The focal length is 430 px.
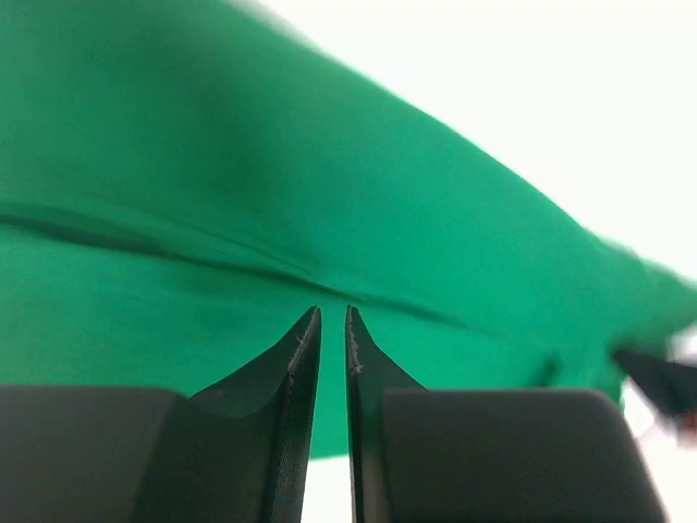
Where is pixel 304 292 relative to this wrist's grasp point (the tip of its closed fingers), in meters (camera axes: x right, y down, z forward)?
(-0.014, -0.004, 0.048)

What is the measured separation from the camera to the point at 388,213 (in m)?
0.193

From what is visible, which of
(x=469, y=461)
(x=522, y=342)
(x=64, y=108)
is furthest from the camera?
(x=522, y=342)

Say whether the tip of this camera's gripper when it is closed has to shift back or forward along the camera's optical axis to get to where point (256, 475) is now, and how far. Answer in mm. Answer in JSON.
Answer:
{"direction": "back", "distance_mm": 91}

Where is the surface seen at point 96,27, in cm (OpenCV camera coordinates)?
(-6.8, -6.4, 11.4)

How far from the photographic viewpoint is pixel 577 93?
0.202m

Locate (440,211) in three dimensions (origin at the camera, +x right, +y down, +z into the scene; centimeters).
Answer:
(4.5, -2.6, 20.8)

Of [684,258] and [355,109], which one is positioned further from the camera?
[684,258]

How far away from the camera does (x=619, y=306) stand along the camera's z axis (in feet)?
1.200

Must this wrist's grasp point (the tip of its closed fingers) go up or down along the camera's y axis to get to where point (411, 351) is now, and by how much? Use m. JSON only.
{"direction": "down", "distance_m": 0.036}

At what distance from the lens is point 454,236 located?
222 millimetres

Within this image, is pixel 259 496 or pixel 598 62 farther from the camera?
pixel 598 62

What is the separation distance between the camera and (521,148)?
0.207 metres

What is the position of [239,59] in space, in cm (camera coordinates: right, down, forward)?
(-3.4, -6.4, 13.2)

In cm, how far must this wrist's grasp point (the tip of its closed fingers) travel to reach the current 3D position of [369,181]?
6.2

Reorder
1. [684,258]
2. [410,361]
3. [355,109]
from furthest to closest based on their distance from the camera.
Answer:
[684,258]
[410,361]
[355,109]

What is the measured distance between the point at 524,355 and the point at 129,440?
0.346m

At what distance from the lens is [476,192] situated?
0.210 m

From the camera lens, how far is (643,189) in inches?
10.90

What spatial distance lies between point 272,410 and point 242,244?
0.112 metres

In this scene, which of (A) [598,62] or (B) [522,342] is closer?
(A) [598,62]

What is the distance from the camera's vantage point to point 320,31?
0.138 metres

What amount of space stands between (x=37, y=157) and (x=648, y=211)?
1.142 ft

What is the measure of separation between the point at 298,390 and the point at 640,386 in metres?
0.413

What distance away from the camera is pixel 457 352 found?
0.944ft

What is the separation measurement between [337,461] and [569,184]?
9.37 inches
